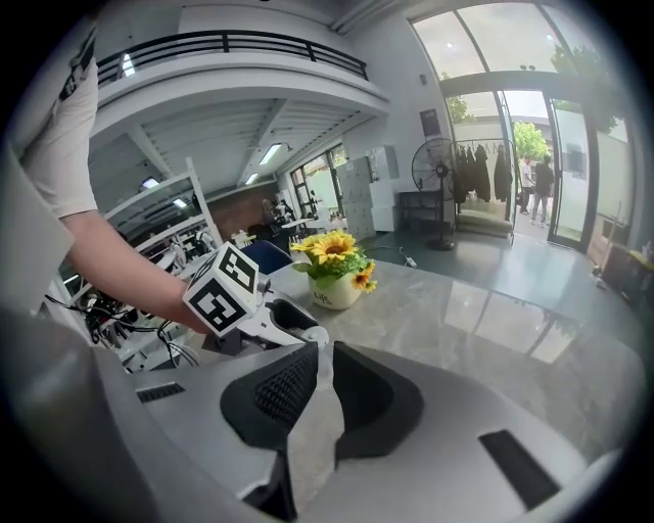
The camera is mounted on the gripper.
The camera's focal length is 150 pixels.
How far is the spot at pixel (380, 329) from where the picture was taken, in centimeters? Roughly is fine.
27 centimeters.
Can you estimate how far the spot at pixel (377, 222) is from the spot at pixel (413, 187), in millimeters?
1024 millimeters.
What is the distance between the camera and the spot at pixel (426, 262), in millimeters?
1711 millimeters.
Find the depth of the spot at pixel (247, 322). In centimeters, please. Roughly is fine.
17 centimeters.
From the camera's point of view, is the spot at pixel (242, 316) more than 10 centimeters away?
Yes.
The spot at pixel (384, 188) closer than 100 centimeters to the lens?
No.
